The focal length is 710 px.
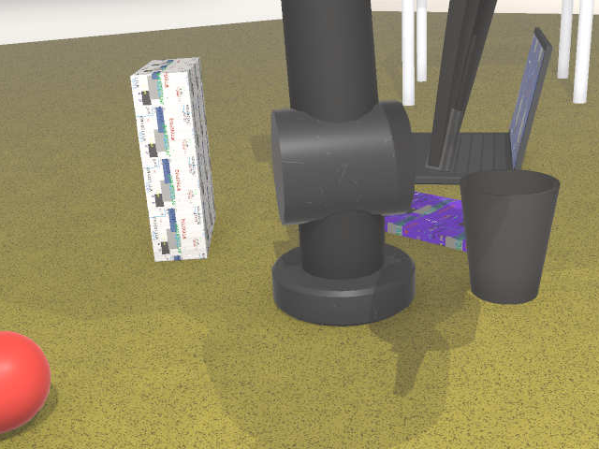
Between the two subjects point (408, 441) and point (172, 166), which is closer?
point (408, 441)

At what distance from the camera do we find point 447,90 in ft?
1.122

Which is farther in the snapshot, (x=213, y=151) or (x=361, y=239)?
(x=213, y=151)

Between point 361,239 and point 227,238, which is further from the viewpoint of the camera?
point 227,238

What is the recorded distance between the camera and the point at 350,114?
61.9 centimetres

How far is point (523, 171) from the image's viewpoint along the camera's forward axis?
2.265ft

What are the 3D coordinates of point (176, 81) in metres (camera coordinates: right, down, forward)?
(-0.131, -0.152, 0.752)

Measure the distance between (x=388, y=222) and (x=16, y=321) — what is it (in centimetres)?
43.6

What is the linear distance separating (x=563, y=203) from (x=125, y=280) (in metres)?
0.568

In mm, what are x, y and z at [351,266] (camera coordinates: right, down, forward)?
(48, 38, 651)

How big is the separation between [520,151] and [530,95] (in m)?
0.086

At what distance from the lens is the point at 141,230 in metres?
0.926

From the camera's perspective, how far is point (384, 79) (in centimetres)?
208.8

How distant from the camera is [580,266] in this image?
0.740 meters

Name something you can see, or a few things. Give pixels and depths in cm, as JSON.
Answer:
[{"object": "box", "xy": [175, 157], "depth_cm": 77.8}, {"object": "cup", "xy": [507, 231], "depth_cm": 63.3}]

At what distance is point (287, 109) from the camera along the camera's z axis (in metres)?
0.642

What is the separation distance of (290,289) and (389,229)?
0.250 meters

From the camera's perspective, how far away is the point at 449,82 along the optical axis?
34.1cm
